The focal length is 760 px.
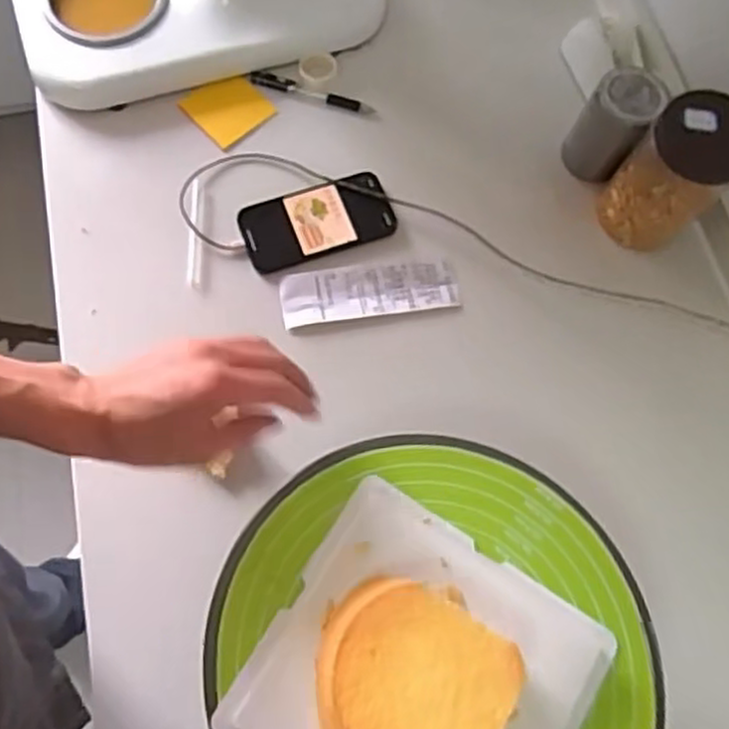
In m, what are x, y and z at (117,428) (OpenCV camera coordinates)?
(-0.148, 0.037, 0.438)

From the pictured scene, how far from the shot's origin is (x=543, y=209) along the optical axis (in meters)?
0.791

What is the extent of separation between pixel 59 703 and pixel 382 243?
0.474 m

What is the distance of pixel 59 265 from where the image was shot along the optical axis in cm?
69.8

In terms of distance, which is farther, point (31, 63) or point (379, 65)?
point (379, 65)

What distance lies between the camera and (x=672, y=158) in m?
0.673

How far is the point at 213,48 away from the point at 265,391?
458 millimetres

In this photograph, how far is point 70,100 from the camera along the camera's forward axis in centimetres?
73.7

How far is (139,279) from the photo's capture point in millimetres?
701

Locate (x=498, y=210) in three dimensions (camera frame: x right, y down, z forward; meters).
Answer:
(0.133, -0.162, 0.793)

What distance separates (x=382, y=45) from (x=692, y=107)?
0.334 m

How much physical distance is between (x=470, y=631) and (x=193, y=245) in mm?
437

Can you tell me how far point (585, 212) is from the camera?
2.590 ft

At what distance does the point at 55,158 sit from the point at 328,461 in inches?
17.33

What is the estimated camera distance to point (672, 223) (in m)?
0.732

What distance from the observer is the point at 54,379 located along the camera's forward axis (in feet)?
1.428

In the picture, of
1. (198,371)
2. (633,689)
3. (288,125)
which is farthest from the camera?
(288,125)

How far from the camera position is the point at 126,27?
0.739 meters

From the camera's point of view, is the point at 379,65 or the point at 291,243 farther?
the point at 379,65

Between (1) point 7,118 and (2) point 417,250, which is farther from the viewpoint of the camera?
(1) point 7,118

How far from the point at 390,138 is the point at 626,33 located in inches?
10.24

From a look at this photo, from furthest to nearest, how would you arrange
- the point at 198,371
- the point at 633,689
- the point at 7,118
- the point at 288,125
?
the point at 7,118, the point at 288,125, the point at 633,689, the point at 198,371

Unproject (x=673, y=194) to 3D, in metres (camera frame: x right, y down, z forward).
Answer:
(0.277, -0.159, 0.720)
